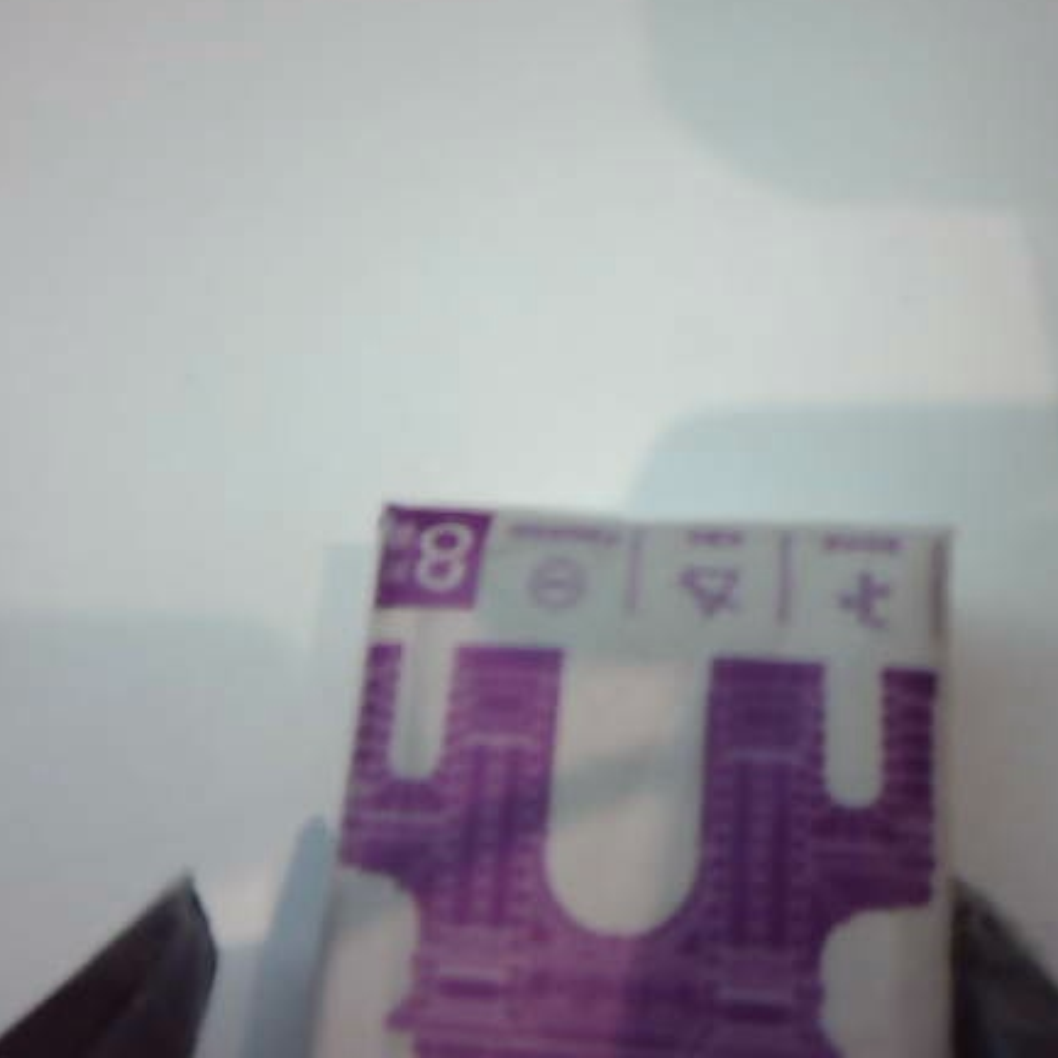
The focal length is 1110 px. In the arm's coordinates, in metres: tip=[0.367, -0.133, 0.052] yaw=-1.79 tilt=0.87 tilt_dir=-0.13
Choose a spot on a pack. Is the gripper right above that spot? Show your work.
Pack: pixel (656, 790)
Spot straight below the gripper: (567, 919)
Gap right in the picture: about 0.008 m
Gap up in the picture: about 0.010 m
Picture right, in the arm's axes = (cos(yaw), sin(yaw)) = (cos(-1.79), sin(-1.79)) = (-0.217, -0.976)
Picture up, in the arm's axes = (-sin(yaw), cos(yaw)) = (0.976, -0.217)
Move = gap right * picture right + gap up * picture up = 0.008 * (-0.217, -0.976) + 0.010 * (0.976, -0.217) = (0.008, -0.010) m
Goal = tip + move = (0.367, -0.133) + (0.008, -0.010) = (0.375, -0.143) m
Length of the move = sqrt(0.008^2 + (-0.010)^2) = 0.013 m
Lined up (within 0.02 m)? 0.013 < 0.02, so yes
